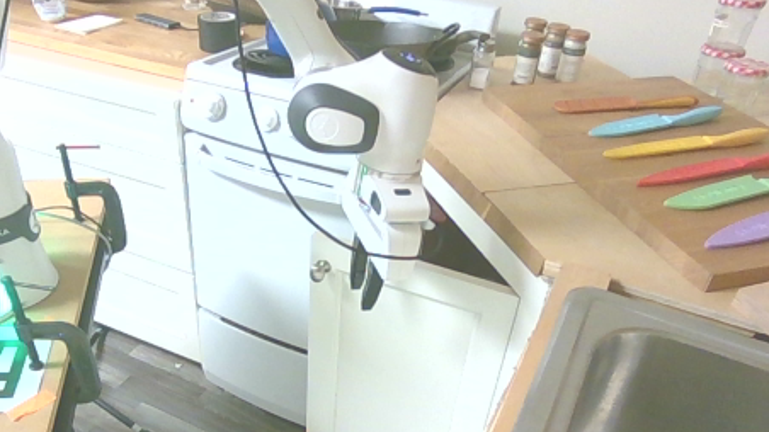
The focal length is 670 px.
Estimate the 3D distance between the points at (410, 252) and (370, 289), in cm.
11.9
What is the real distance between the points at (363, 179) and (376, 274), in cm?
13.8
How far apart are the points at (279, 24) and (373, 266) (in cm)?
32.7
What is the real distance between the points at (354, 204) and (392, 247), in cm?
14.6
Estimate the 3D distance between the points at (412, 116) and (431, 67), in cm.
6.1
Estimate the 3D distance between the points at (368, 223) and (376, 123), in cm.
15.3
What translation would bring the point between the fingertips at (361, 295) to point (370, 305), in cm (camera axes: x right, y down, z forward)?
1.1, 1.5, -2.5
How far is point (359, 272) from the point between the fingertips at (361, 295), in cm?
3.3
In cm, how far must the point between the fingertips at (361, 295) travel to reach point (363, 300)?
3.7
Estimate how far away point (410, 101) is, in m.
0.774
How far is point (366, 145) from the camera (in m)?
0.796
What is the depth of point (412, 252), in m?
0.835
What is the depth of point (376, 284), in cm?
93.1
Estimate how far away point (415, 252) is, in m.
0.837
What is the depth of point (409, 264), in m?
0.843
